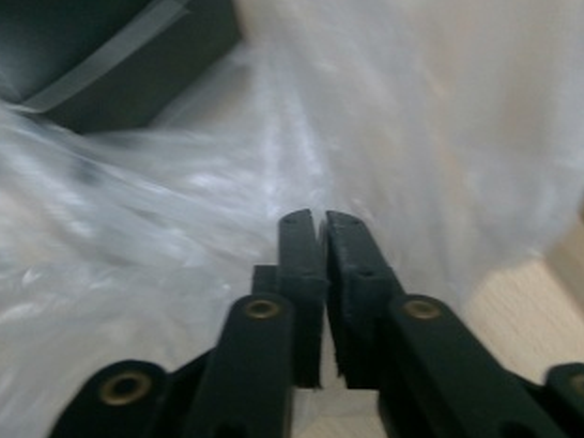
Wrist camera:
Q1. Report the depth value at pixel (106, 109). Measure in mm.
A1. 113 millimeters

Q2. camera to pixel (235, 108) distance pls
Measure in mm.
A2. 122 millimeters

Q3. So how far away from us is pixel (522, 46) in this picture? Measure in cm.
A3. 11.7 centimeters

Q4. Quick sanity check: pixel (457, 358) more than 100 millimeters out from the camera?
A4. no

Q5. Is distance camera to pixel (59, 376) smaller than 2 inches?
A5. no

